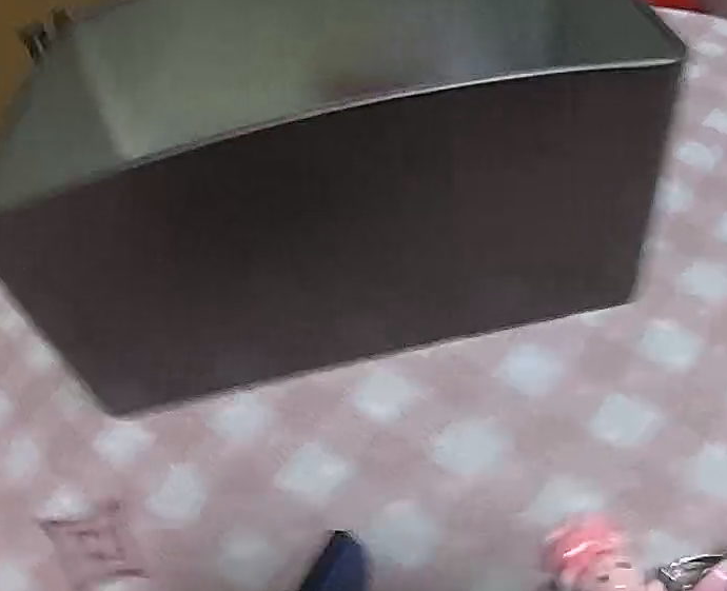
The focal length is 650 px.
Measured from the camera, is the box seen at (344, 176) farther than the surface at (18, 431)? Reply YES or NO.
NO.
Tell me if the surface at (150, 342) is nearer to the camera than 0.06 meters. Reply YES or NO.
NO.
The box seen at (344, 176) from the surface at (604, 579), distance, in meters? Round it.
Around 0.09 meters.
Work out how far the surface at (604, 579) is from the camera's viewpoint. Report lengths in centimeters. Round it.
Around 11 centimeters.
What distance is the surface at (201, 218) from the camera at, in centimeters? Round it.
Around 12 centimeters.
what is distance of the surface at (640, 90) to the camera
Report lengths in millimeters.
Around 104 millimeters.
